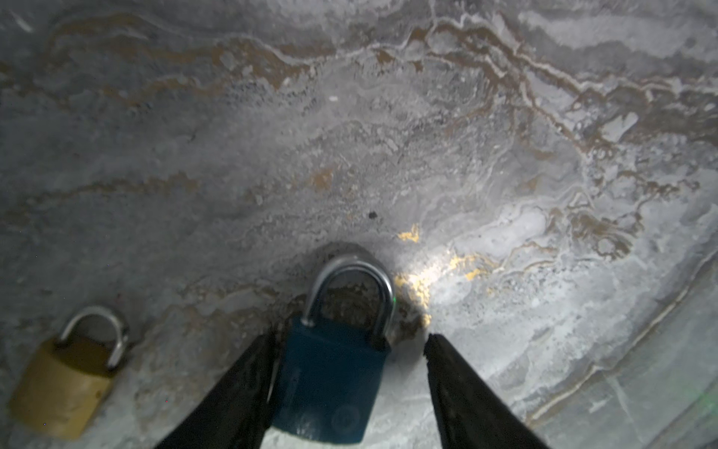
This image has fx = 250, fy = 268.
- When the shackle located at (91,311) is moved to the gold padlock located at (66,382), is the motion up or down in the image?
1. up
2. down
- 2.
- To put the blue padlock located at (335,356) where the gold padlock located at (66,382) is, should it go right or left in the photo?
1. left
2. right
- 1.
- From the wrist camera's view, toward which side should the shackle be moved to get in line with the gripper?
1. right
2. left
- 1.
